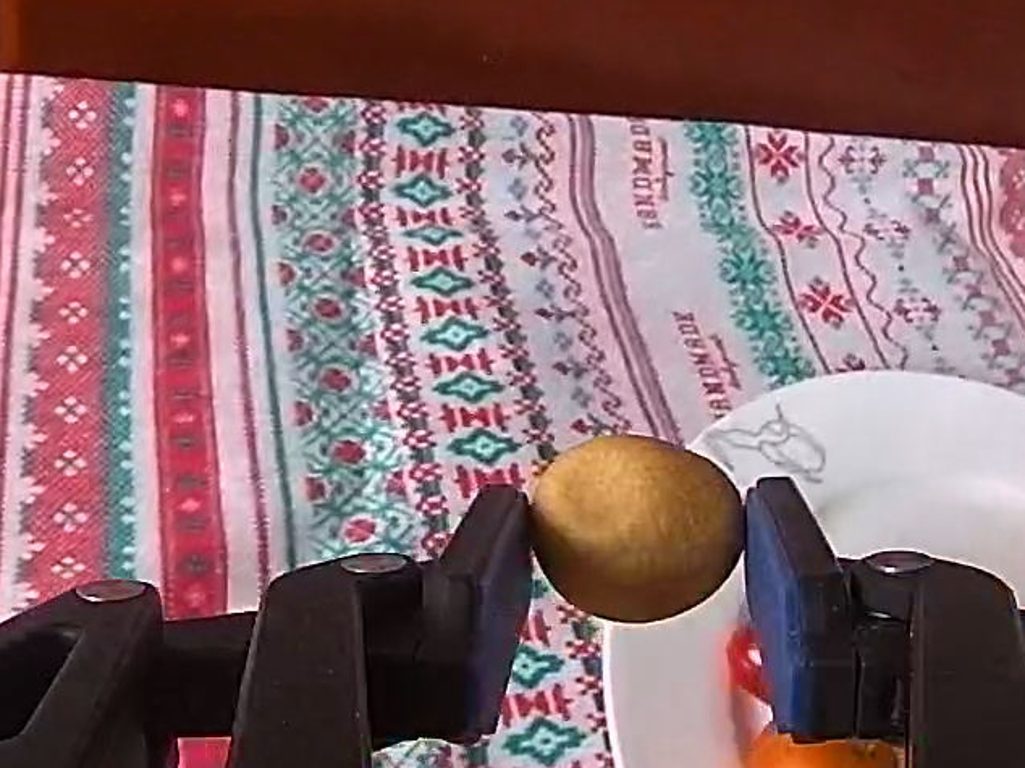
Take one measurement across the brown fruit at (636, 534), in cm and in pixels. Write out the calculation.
Physical span: about 2.3 cm
Edges: (636, 437), (636, 621)
Span in the image = 621 - 437 = 184 px
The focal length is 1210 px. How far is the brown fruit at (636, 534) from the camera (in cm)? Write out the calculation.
Depth = focal length * physical span / span in the image = 1210 * 2.3 / 184 = 15.1 cm
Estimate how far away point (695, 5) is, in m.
0.363
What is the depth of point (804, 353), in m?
0.341
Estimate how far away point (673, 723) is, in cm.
22.7
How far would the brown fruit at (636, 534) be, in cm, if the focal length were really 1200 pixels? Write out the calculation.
Depth = focal length * physical span / span in the image = 1200 * 2.3 / 184 = 15.0 cm
